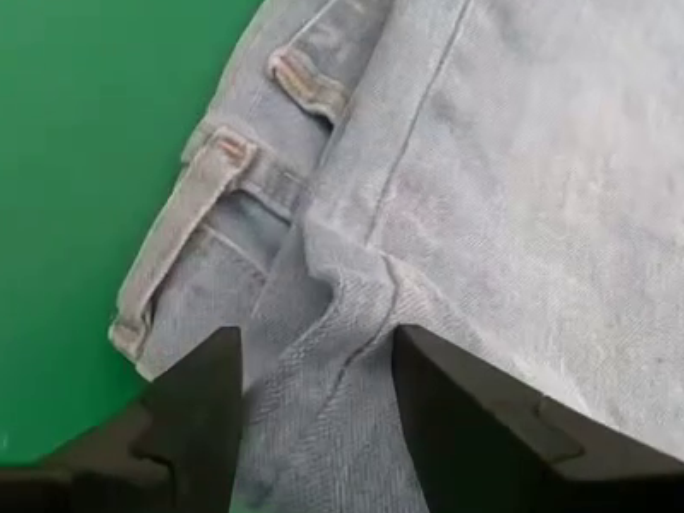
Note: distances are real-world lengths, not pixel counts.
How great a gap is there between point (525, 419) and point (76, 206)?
0.133 m

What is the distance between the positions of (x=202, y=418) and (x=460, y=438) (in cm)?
3.7

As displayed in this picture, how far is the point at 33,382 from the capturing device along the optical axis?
0.137 meters

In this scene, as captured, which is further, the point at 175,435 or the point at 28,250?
the point at 28,250

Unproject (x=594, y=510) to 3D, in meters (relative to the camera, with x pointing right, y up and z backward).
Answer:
(0.024, -0.024, -0.055)

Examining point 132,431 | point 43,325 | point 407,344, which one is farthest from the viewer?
point 43,325

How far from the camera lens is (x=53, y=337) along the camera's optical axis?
14.1 centimetres

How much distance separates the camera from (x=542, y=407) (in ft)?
0.245

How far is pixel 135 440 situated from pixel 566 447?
0.048 meters

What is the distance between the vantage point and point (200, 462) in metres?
0.065

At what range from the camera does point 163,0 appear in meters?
0.174

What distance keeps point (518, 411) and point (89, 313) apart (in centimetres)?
11.7

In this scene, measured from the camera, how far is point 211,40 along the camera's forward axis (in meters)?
0.174

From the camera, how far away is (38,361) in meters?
0.139

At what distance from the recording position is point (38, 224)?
14.7cm

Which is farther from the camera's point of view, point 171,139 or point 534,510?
point 171,139

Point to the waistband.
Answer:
(197, 214)

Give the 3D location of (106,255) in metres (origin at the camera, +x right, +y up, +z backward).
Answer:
(-0.067, 0.000, -0.151)
